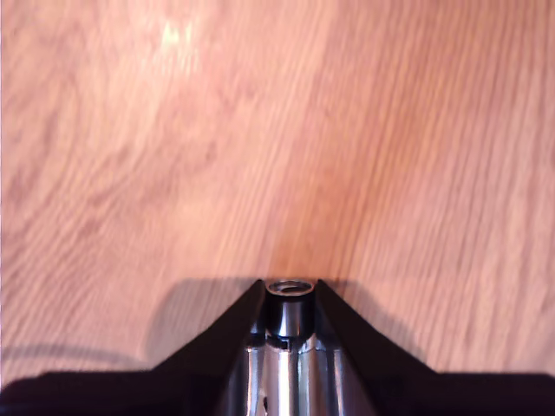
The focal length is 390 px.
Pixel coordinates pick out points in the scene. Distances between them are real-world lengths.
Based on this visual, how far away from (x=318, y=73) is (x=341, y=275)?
0.236 ft

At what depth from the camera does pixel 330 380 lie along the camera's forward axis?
0.339 feet

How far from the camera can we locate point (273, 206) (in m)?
0.138

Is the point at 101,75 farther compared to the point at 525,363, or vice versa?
the point at 525,363

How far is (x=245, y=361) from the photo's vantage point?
0.309 feet

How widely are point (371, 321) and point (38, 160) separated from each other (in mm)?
127

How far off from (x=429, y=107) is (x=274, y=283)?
0.272 feet

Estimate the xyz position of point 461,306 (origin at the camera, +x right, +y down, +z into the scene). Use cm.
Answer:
(6.8, 3.7, 15.1)

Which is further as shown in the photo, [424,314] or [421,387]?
[424,314]

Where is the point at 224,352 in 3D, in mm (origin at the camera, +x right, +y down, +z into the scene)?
(-13, 31, 85)

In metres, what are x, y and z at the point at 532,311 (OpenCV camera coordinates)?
(0.097, 0.041, 0.155)

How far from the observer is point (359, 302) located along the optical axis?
14.5cm

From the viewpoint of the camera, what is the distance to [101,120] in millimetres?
130

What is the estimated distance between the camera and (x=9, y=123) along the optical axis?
12.7cm

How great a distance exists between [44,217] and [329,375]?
103 mm

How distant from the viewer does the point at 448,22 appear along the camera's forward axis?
0.457 feet

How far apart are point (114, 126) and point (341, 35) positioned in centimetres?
8.2

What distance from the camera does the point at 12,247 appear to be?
13.1cm

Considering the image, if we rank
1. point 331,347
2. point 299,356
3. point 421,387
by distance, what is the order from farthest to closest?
point 299,356
point 331,347
point 421,387

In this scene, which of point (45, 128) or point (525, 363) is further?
point (525, 363)

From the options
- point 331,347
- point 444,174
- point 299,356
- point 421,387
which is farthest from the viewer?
point 444,174

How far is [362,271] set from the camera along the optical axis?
14.4cm

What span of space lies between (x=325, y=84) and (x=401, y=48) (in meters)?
0.030
